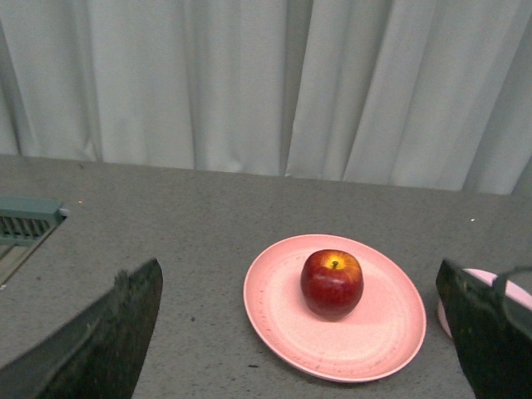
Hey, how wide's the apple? About 2.8 inches
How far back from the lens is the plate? About 16.2 inches
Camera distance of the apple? About 15.0 inches
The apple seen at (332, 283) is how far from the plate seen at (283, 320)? About 3.2 inches
